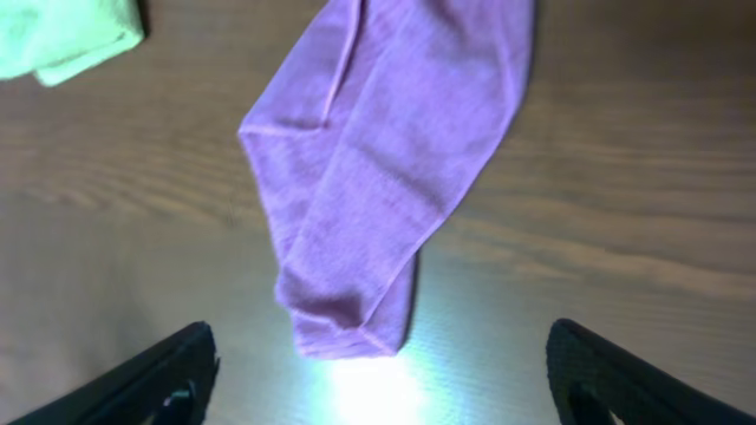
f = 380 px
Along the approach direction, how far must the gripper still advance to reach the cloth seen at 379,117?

21.6 cm

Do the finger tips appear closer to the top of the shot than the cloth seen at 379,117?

no

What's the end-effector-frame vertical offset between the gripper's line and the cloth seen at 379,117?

up by 1.6 cm

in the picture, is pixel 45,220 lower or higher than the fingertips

higher

